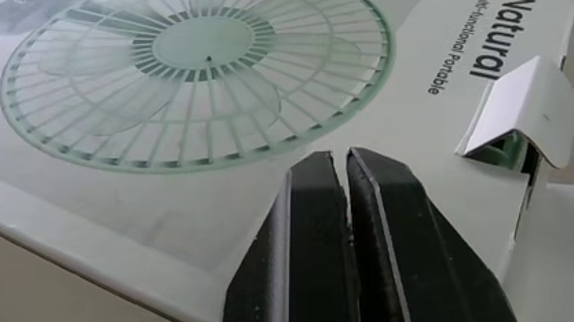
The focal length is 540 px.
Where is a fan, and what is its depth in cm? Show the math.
Position in the image: (219, 66)
Endpoints: (2, 98), (391, 39)
Span in the image = √((391 - 2)² + (98 - 39)²) = 393 px
True span ≈ 10.4 cm
Distance = focal length × true span / span in the image = 540 × 10.4 / 393 = 14.3 cm
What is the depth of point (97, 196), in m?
0.108
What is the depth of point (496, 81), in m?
0.137
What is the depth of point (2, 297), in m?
0.134
